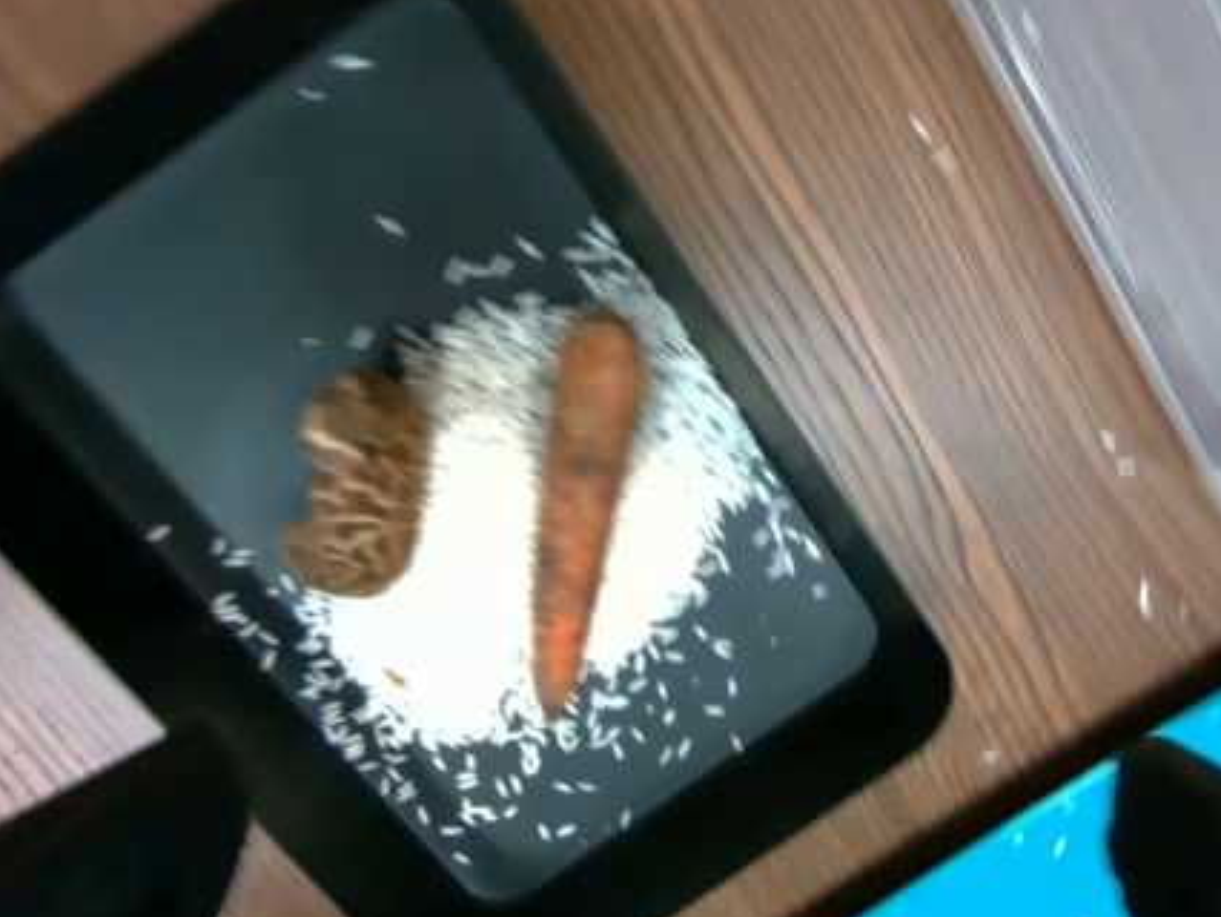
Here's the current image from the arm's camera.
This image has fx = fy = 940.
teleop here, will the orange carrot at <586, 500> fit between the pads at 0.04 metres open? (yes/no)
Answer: Yes.
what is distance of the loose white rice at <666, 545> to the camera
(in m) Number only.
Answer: 0.293
